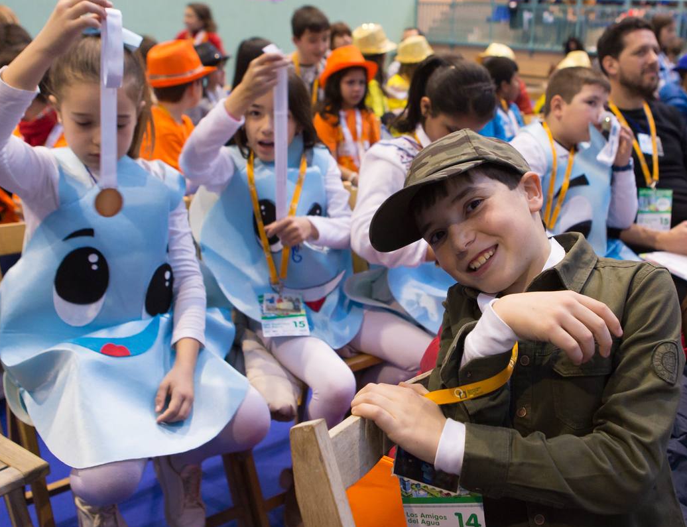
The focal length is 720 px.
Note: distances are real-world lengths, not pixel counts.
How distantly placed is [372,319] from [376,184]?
42 cm

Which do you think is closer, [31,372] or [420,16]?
[31,372]

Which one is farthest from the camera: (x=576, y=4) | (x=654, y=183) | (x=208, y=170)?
(x=576, y=4)

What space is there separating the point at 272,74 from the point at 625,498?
4.44ft

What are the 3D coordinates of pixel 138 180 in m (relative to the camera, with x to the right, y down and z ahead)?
(-0.53, -0.21, 1.84)

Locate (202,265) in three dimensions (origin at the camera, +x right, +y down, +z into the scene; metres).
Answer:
(-0.44, 0.01, 2.25)

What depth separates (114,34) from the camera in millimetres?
1516

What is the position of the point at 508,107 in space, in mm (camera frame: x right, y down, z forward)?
(1199, -1135, 5283)

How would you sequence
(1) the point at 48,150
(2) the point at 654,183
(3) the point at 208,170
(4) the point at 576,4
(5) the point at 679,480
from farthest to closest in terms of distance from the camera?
(4) the point at 576,4, (2) the point at 654,183, (3) the point at 208,170, (1) the point at 48,150, (5) the point at 679,480

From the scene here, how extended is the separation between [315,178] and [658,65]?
1824 mm

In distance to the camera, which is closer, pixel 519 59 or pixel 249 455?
pixel 249 455

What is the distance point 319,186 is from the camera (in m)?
2.31

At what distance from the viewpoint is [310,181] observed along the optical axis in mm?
2288

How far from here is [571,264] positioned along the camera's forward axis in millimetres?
1052

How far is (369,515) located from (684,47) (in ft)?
39.5

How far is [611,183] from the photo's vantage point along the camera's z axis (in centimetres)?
270

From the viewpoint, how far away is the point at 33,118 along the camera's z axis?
2866 mm

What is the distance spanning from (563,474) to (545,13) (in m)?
12.8

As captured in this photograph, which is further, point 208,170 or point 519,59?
point 519,59

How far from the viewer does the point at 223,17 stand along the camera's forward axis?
948 centimetres

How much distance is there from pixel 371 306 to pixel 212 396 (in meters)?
0.71

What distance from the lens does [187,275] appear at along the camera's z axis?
1963mm

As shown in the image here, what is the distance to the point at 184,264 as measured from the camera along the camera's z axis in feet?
6.44
